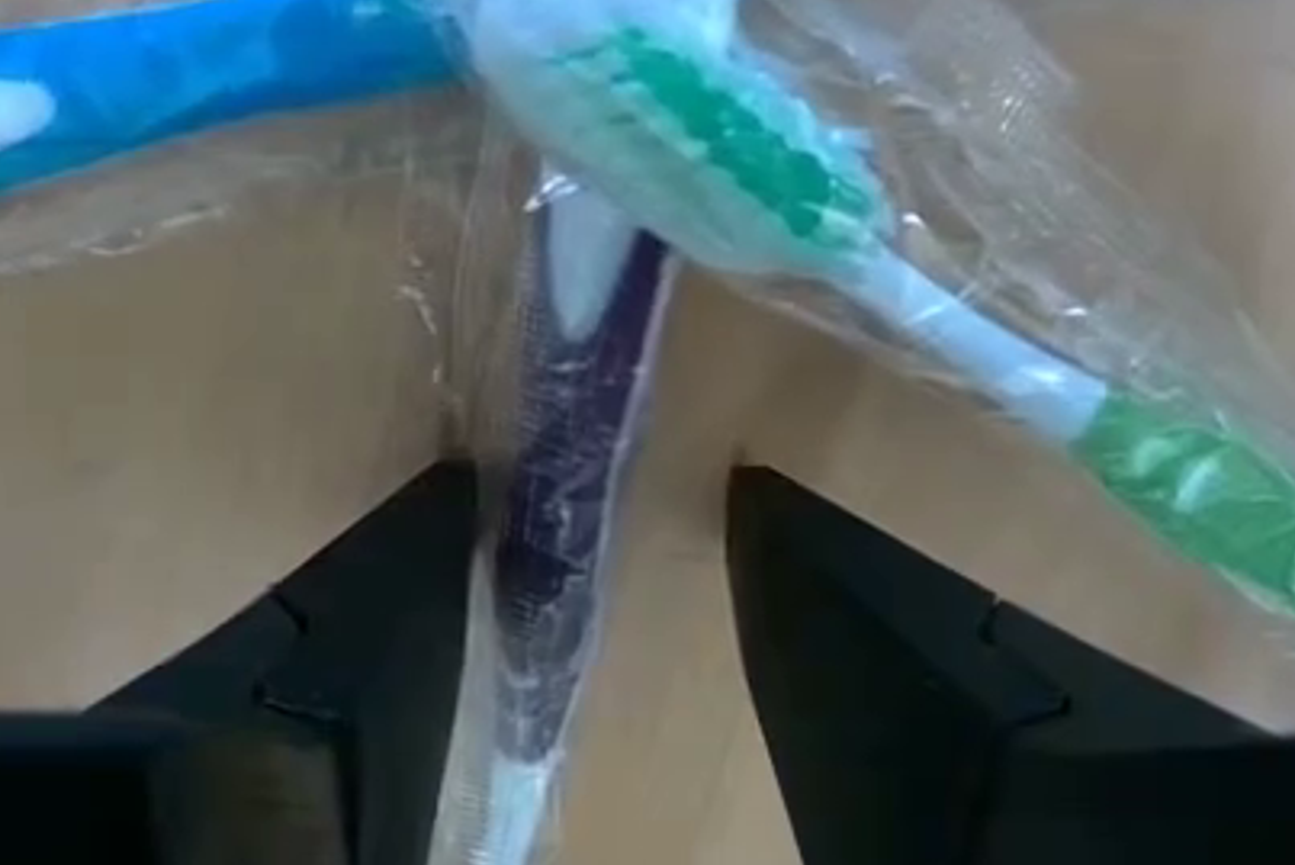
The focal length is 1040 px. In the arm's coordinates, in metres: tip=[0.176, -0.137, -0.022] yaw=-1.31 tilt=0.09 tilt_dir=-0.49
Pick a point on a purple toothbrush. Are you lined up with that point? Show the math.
Purple toothbrush: at (567, 368)
Going straight down, the gripper lands at: (593, 509)
Gap right in the image ≈ -0.005 m
Gap up in the image ≈ 0.020 m
Image right, in the arm's axes = (cos(yaw), sin(yaw)) = (cos(-1.31), sin(-1.31)) = (0.258, -0.966)
Image up, in the arm's axes = (-sin(yaw), cos(yaw)) = (0.966, 0.258)
Move = gap right * image right + gap up * image up = -0.005 * (0.258, -0.966) + 0.020 * (0.966, 0.258) = (0.018, 0.010) m
New position = tip + move = (0.176, -0.137) + (0.018, 0.010) = (0.194, -0.127) m
Length of the move = sqrt(0.018^2 + 0.010^2) = 0.021 m
Lined up (within 0.02 m)? 0.021 >= 0.02, so no
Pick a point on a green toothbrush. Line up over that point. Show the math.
Green toothbrush: at (750, 159)
Going straight down, the gripper lands at: (593, 509)
Gap right in the image ≈ 0.007 m
Gap up in the image ≈ 0.038 m
Image right, in the arm's axes = (cos(yaw), sin(yaw)) = (cos(-1.31), sin(-1.31)) = (0.258, -0.966)
Image up, in the arm's axes = (-sin(yaw), cos(yaw)) = (0.966, 0.258)
Move = gap right * image right + gap up * image up = 0.007 * (0.258, -0.966) + 0.038 * (0.966, 0.258) = (0.039, 0.003) m
New position = tip + move = (0.176, -0.137) + (0.039, 0.003) = (0.215, -0.134) m
Length of the move = sqrt(0.039^2 + 0.003^2) = 0.039 m
Lined up to begin with (within 0.02 m)? 0.039 >= 0.02, so no
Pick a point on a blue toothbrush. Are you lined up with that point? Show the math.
Blue toothbrush: at (104, 78)
Going straight down, the gripper lands at: (593, 509)
Gap right in the image ≈ -0.042 m
Gap up in the image ≈ 0.044 m
Image right, in the arm's axes = (cos(yaw), sin(yaw)) = (cos(-1.31), sin(-1.31)) = (0.258, -0.966)
Image up, in the arm's axes = (-sin(yaw), cos(yaw)) = (0.966, 0.258)
Move = gap right * image right + gap up * image up = -0.042 * (0.258, -0.966) + 0.044 * (0.966, 0.258) = (0.032, 0.052) m
New position = tip + move = (0.176, -0.137) + (0.032, 0.052) = (0.208, -0.085) m
Length of the move = sqrt(0.032^2 + 0.052^2) = 0.061 m
Lined up (within 0.02 m)? 0.061 >= 0.02, so no
